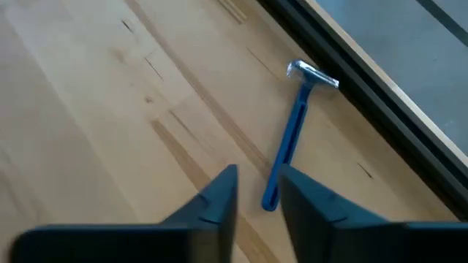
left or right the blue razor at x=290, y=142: right
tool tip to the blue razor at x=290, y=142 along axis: 0.07 m
